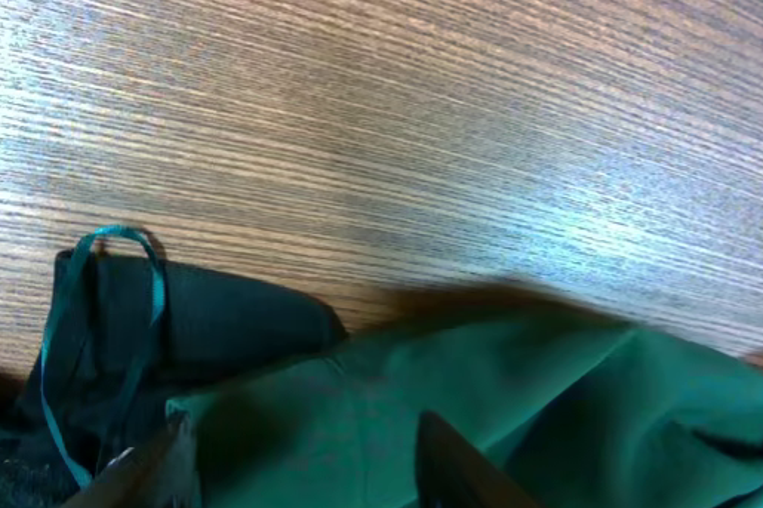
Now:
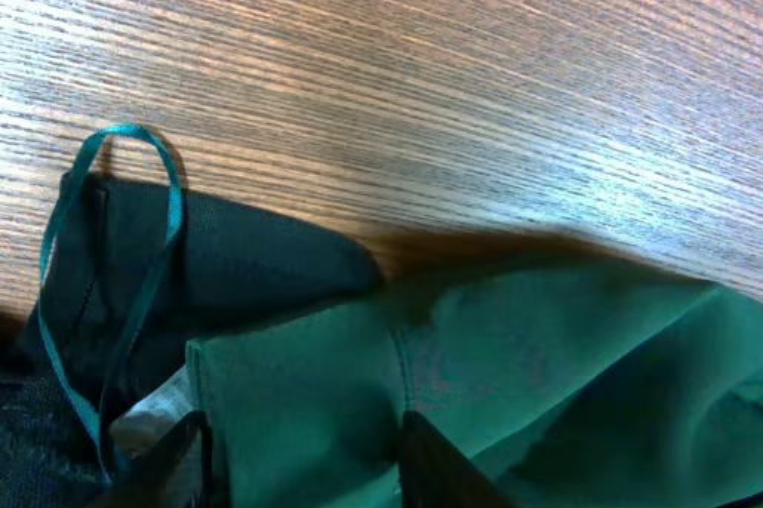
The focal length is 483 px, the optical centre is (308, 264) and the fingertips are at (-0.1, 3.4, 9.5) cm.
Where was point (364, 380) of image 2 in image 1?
[325, 428]
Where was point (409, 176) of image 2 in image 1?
[361, 241]
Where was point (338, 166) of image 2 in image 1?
[299, 235]
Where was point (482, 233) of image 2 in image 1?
[430, 286]
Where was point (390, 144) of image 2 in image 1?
[342, 215]
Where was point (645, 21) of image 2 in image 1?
[551, 106]
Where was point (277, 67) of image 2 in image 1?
[243, 156]
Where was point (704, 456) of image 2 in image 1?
[644, 482]
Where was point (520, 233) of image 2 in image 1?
[464, 284]
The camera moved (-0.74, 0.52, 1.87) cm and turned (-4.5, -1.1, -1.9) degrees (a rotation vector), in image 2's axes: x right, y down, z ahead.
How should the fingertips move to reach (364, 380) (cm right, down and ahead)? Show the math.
Same point in image 1: (325, 428)
Lens distortion: small
Without the rotation = (325, 428) rotated by (4.5, 1.1, 1.9) degrees = (329, 387)
Disparity in x = 329 − 364 = -35 px
Pixels from centre = 329 − 308 = 21 px
Depth = (focal length × move right − pixels from centre × move ahead) ÷ disparity = (483 × (-0.74) − 21 × 1.87) ÷ (-35) = (-357.42 − 39.27) ÷ (-35) = -396.69 ÷ (-35) = 11.3 cm
Right of the camera = (x − centre x) × depth ÷ focal length = (364 − 308) × 11.3 ÷ 483 = 1.3 cm
Down from the camera = (y − centre y) × depth ÷ focal length = (380 − 264) × 11.3 ÷ 483 = 2.7 cm
From the fingertips = (right, down, depth) − fingertips = (1.3, 2.7, 11.3) − (-0.1, 3.4, 9.5) = (1.4, -0.7, 1.8) cm
Between the fingers? no
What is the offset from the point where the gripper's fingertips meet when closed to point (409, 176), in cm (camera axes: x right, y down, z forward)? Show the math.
Same point in image 1: (361, 241)
Lens distortion: small
Without the rotation = (361, 241) rotated by (4.5, 1.1, 1.9) degrees = (372, 205)
Disparity in x = 372 − 409 = -37 px
Pixels from centre = 372 − 308 = 64 px
Depth = (focal length × move right − pixels from centre × move ahead) ÷ disparity = (483 × (-0.74) − 64 × 1.87) ÷ (-37) = (-357.42 − 119.68) ÷ (-37) = -477.1 ÷ (-37) = 12.9 cm
Right of the camera = (x − centre x) × depth ÷ focal length = (409 − 308) × 12.9 ÷ 483 = 2.7 cm
Down from the camera = (y − centre y) × depth ÷ focal length = (176 − 264) × 12.9 ÷ 483 = -2.4 cm
From the fingertips = (right, down, depth) − fingertips = (2.7, -2.4, 12.9) − (-0.1, 3.4, 9.5) = (2.8, -5.8, 3.4) cm
Between the fingers? no
